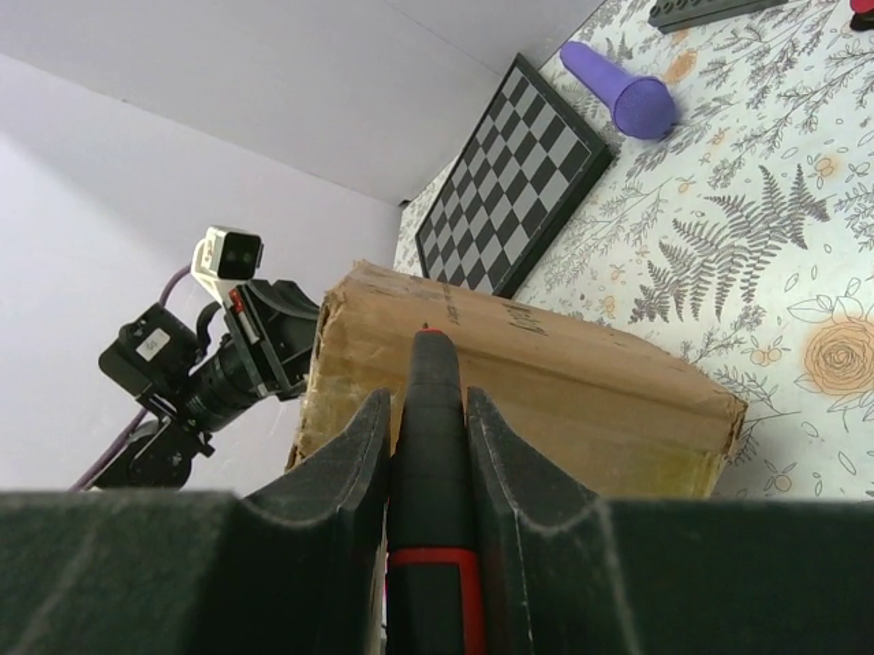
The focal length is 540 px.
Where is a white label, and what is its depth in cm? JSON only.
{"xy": [153, 344], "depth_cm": 44.8}
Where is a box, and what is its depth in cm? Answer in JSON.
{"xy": [620, 412], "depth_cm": 26.2}
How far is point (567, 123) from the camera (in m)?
0.56
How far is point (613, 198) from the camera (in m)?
0.50
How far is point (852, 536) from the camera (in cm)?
3.2
